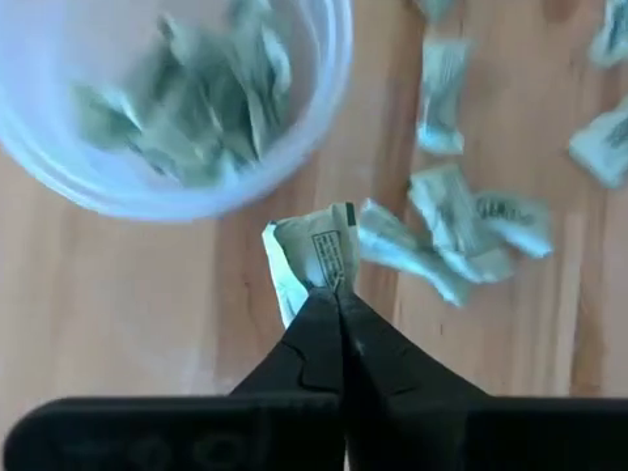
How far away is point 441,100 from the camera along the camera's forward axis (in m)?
0.20

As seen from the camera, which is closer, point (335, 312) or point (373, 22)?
point (335, 312)

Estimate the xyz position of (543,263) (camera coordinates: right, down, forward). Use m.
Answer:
(0.110, 0.014, 0.206)

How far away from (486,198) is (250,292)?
118 mm

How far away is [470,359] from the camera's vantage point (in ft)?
0.66

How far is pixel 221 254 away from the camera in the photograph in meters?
0.20

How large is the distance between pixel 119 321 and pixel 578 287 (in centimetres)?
21.9

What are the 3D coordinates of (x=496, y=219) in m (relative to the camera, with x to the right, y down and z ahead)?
(0.082, -0.007, 0.194)

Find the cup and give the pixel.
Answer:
(29, 115)

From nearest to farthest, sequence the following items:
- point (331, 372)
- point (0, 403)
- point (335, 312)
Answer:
point (331, 372) → point (335, 312) → point (0, 403)

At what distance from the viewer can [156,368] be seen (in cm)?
19.2

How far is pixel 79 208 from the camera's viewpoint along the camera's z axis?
0.20 meters

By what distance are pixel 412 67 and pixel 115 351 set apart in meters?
0.20

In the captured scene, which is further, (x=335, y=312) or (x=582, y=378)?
(x=582, y=378)

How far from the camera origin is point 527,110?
21.1cm

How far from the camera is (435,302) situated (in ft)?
0.66

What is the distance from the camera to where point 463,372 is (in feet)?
0.66

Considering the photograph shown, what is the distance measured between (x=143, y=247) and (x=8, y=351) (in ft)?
0.26
